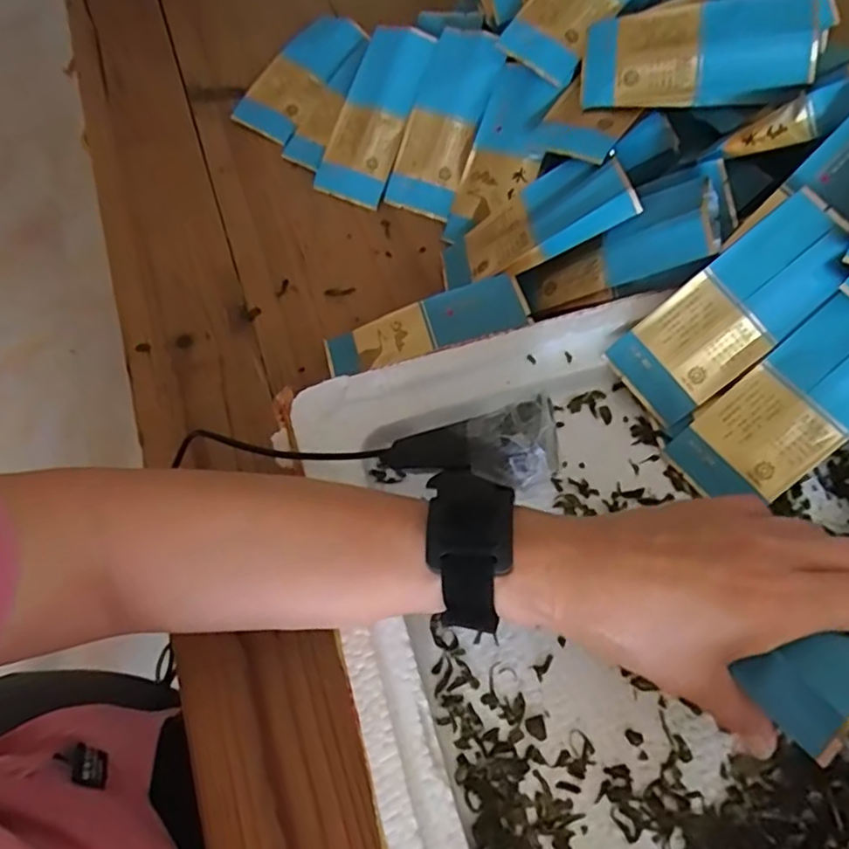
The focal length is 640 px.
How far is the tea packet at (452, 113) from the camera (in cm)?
46.3
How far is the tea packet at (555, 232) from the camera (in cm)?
41.1
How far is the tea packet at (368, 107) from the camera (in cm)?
47.5
